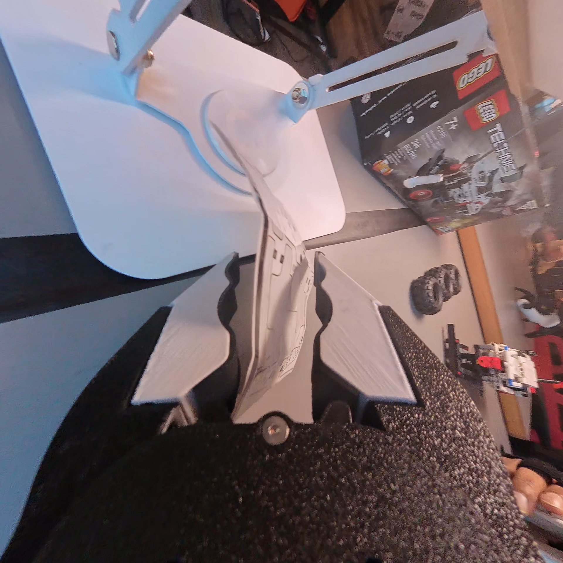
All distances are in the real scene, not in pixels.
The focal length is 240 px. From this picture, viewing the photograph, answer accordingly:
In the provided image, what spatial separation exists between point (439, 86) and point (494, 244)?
60.7 cm

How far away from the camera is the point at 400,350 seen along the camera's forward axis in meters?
0.076

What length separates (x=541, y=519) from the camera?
0.655 ft

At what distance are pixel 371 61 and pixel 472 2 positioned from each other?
137 millimetres

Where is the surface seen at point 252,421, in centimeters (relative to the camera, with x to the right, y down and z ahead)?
(-1.9, 9.3, 15.6)

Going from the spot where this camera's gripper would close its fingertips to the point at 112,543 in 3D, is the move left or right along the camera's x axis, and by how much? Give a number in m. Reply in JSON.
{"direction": "left", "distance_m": 0.027}

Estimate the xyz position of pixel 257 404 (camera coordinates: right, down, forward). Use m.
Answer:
(-0.016, 0.083, 0.161)

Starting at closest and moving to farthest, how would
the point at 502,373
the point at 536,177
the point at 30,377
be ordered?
the point at 30,377
the point at 536,177
the point at 502,373

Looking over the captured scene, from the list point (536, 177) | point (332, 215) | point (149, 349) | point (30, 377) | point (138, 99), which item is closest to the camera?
point (149, 349)

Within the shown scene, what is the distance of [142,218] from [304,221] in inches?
5.17

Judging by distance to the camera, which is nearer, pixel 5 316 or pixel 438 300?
pixel 5 316

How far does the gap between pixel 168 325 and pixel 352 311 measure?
69 millimetres

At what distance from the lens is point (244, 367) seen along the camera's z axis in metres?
0.157

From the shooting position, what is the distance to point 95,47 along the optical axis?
0.126m

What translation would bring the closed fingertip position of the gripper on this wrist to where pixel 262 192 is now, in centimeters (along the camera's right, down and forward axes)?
(-1.0, -3.1, -3.2)

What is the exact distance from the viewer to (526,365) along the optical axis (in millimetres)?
378

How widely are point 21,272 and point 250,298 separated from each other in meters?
0.113

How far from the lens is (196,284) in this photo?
106 mm

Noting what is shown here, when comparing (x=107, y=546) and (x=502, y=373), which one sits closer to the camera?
(x=107, y=546)

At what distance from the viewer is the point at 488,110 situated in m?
0.226

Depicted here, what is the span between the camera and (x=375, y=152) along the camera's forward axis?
0.290 m

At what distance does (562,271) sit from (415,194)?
134.2cm

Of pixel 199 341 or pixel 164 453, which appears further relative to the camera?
pixel 199 341

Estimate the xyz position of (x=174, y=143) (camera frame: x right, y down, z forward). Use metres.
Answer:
(-0.066, -0.085, 0.146)

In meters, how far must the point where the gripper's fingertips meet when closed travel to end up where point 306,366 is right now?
0.096

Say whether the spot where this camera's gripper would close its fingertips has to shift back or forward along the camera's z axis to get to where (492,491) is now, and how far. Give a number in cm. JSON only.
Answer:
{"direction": "back", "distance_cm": 10.6}

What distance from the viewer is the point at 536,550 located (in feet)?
0.134
